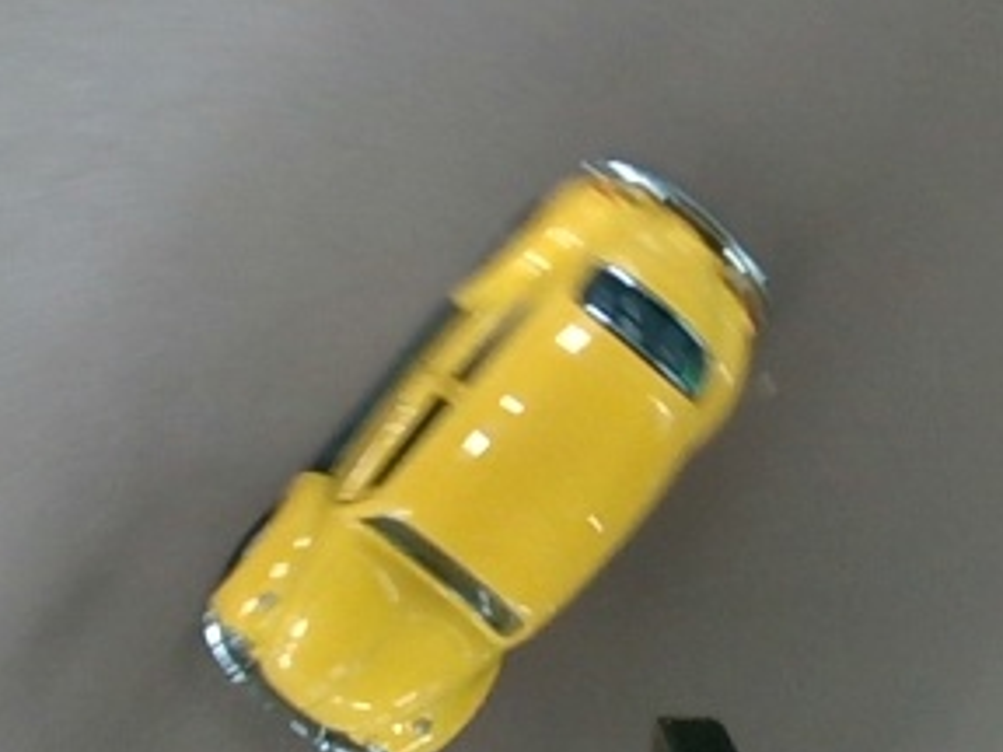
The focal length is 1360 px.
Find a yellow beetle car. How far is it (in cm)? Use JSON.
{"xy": [522, 438], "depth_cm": 20.7}
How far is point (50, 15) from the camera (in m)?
0.234
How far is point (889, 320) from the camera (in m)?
0.243
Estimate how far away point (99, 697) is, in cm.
23.9
